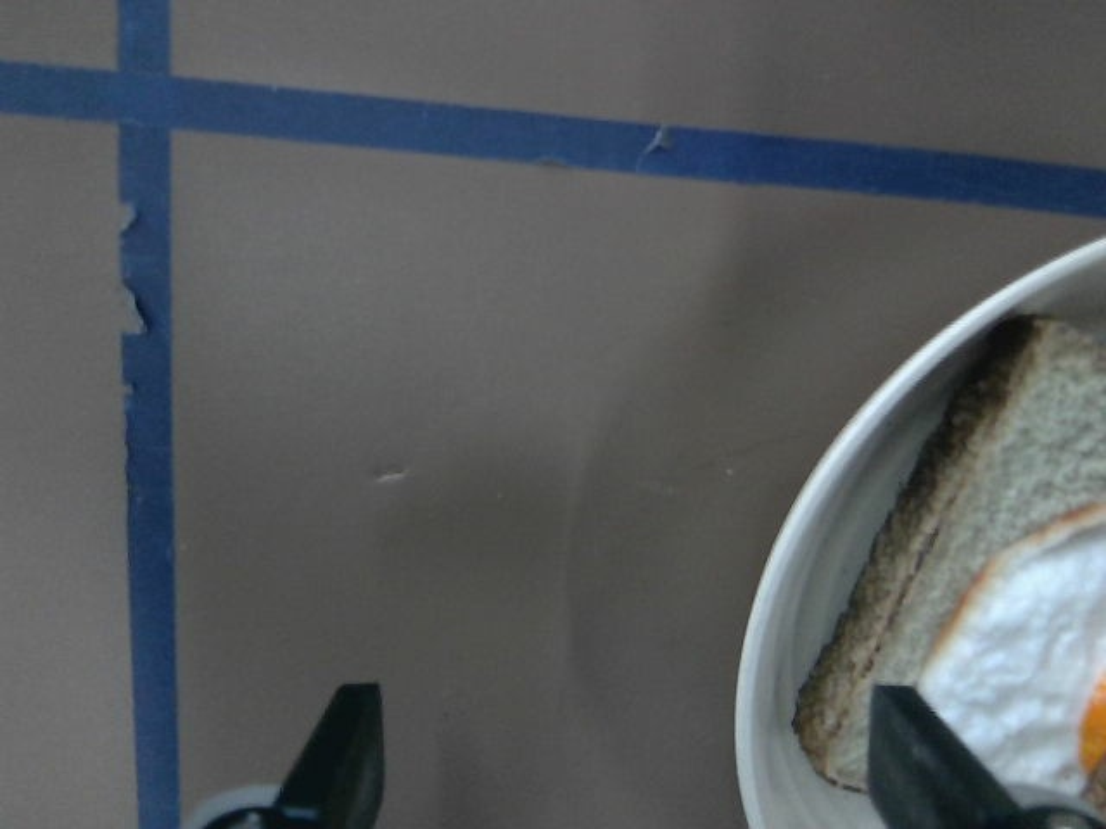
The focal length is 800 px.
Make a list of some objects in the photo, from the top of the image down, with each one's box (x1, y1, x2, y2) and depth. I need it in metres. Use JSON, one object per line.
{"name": "white bowl", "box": [736, 240, 1106, 829], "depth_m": 0.174}
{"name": "bread slice", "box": [793, 318, 1106, 791], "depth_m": 0.158}
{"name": "fried egg", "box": [918, 504, 1106, 796], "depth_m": 0.162}

